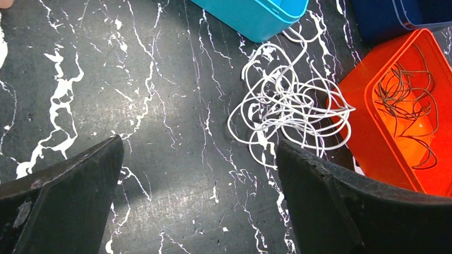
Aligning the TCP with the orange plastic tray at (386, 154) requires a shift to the right.
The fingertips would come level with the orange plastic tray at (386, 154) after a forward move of 72 millimeters.
